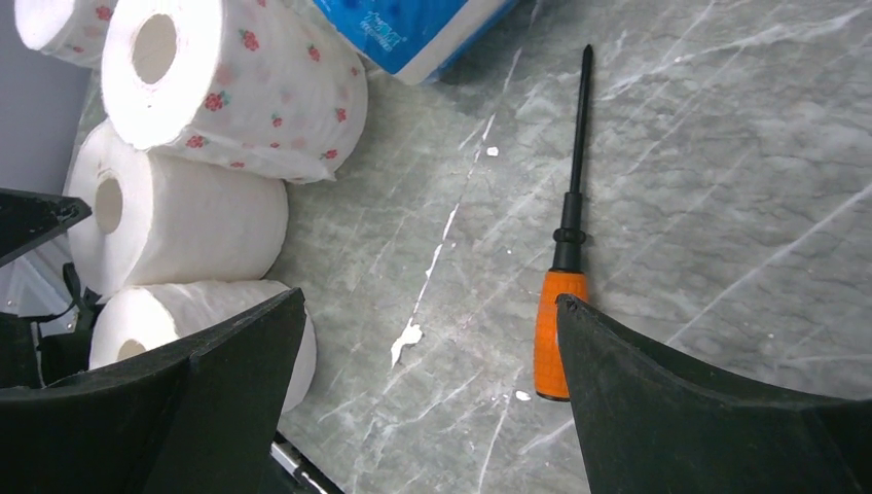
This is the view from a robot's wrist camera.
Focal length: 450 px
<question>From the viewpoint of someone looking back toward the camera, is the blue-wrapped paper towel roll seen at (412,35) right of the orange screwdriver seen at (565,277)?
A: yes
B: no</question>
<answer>A</answer>
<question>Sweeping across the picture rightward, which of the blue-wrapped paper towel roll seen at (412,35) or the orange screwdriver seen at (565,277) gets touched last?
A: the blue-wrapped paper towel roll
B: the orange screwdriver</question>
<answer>B</answer>
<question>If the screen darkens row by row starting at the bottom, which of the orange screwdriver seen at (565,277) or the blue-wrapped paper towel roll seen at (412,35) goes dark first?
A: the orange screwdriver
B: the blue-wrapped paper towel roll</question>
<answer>A</answer>
